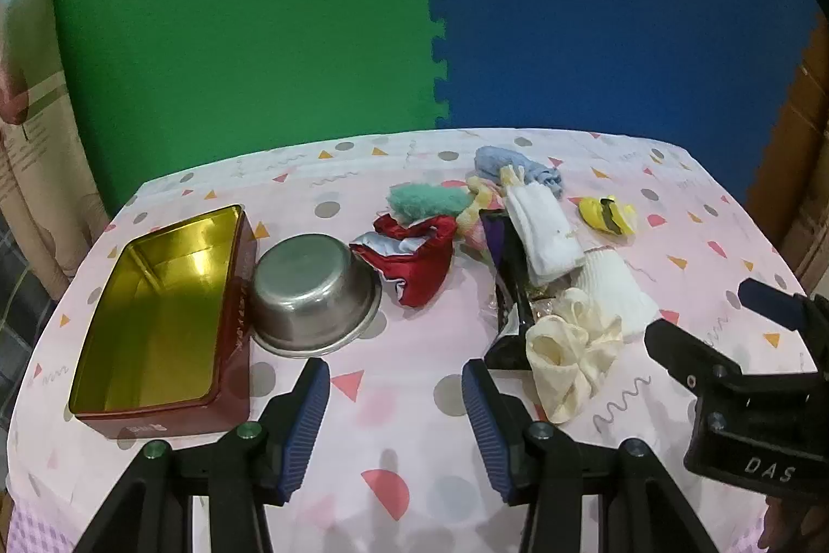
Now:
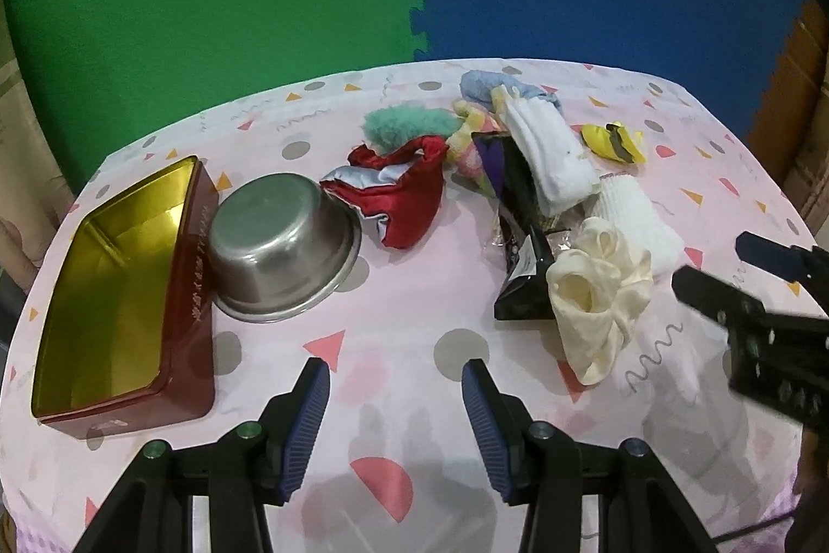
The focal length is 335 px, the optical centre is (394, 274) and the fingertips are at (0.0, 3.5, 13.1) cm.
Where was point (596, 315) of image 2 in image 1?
[562, 369]
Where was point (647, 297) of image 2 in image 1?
[613, 355]
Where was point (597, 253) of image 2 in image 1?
[571, 319]
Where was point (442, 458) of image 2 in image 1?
[436, 479]
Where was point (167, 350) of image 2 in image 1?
[217, 372]
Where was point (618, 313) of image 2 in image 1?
[586, 367]
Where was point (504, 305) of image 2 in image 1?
[493, 358]
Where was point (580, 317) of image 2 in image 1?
[549, 369]
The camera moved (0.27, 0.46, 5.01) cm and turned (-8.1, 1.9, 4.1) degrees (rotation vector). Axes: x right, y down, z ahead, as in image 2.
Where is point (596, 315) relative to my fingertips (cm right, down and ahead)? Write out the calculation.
Same point in image 1: (562, 369)
Lens distortion: large, but it mostly cancels out here
Without the rotation = (562, 369) rotated by (8.1, -1.9, -4.1) degrees = (549, 307)
Disparity in x = 549 - 596 = -47 px
Pixels from centre = 549 - 394 = 155 px
Depth = (focal length * move right - pixels from centre * move ahead) / disparity = (335 * 0.27 - 155 * 5.01) / (-47) = (90.45 - 776.55) / (-47) = -686.1 / (-47) = 14.6 cm
Right of the camera ~ 10.2 cm
Down from the camera ~ 2.1 cm
Offset = (right, down, depth) - fingertips = (10.2, 2.1, 14.6) - (0.0, 3.5, 13.1) = (10.2, -1.4, 1.5) cm
Between the fingers? no
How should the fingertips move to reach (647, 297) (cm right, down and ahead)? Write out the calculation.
Same point in image 1: (613, 355)
Lens distortion: too large to triangulate
Estimated depth ~ 15.9 cm
Right of the camera ~ 15.3 cm
Down from the camera ~ 1.4 cm
Offset = (right, down, depth) - fingertips = (15.3, 1.4, 15.9) - (0.0, 3.5, 13.1) = (15.3, -2.1, 2.8) cm
Between the fingers? no
